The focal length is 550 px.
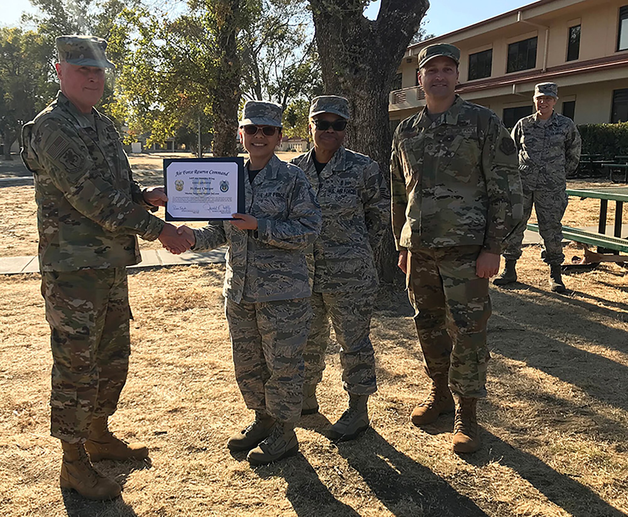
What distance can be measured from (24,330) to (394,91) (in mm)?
28276

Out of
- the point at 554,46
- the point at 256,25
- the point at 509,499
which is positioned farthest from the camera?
the point at 554,46

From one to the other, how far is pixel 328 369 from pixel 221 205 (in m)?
2.03

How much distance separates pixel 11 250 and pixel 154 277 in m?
3.16

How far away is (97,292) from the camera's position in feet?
8.70

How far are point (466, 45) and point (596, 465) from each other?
27.0m

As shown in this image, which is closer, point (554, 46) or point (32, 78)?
point (554, 46)

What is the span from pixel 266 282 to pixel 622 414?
2.45m

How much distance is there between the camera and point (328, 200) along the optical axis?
3186mm

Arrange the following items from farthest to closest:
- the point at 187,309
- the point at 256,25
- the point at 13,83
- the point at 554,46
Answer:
the point at 13,83 → the point at 554,46 → the point at 256,25 → the point at 187,309

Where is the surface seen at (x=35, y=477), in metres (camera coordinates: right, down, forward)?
(-1.44, 1.13, 2.86)

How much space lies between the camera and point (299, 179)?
279 centimetres

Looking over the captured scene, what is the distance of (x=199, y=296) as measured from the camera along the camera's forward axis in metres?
6.29

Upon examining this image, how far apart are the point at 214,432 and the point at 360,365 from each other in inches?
38.1

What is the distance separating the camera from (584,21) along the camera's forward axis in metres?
20.7

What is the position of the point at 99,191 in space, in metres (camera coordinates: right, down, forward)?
(-0.96, -0.30, 2.49)

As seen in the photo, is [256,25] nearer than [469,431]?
No

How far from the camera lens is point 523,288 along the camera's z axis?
646cm

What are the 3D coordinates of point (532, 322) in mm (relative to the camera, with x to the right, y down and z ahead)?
(2100, 618, 5320)

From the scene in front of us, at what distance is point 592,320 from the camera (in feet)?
17.6

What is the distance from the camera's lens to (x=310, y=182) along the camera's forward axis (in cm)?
319

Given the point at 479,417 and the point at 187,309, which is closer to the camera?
the point at 479,417

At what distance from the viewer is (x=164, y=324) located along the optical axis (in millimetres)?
5363
